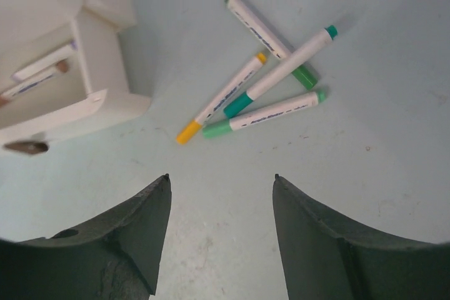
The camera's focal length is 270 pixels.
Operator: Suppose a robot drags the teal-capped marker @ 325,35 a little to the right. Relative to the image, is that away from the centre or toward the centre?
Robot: Away from the centre
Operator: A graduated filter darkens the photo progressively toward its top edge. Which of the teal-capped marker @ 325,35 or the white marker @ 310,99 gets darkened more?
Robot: The teal-capped marker
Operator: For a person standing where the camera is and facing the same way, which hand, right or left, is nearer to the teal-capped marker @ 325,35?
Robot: Right
